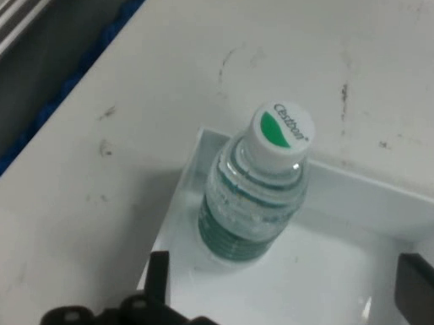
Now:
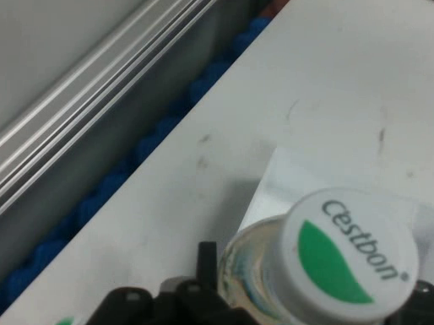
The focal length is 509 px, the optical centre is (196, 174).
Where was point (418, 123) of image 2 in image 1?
[391, 72]
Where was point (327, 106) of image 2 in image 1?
[272, 56]
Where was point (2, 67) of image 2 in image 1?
out of view
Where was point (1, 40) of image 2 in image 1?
out of view
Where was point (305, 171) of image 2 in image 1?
hidden
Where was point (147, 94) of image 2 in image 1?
[36, 47]
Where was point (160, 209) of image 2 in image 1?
[44, 224]
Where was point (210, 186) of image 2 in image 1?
[117, 183]
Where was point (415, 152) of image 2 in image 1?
[390, 113]
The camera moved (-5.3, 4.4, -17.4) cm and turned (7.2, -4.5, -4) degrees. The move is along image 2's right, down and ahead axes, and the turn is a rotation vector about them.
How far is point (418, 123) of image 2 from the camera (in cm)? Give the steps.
In image 1: (391, 72)
Lens distortion: small
Without the rotation = (391, 72) rotated by (-7.2, 4.5, 4) degrees = (439, 150)
Parallax in y = 150 - 123 = 27 px
Pixels from centre = 150 - 174 = -24 px
Depth = (focal length · move down - pixels from centre · move ahead) / parallax = (509 · 4.4 - (-24) · (-17.4)) / 27 = (2239.6 - 417.6) / 27 = 1822 / 27 = 67.5 cm
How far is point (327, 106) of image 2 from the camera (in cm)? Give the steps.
In image 1: (272, 56)
Lens distortion: small
Without the rotation = (272, 56) rotated by (-7.2, 4.5, 4) degrees = (317, 127)
Parallax in y = 127 - 106 = 21 px
Pixels from centre = 127 - 174 = -47 px
Depth = (focal length · move down - pixels from centre · move ahead) / parallax = (509 · 4.4 - (-47) · (-17.4)) / 21 = (2239.6 - 817.8) / 21 = 1421.8 / 21 = 67.7 cm
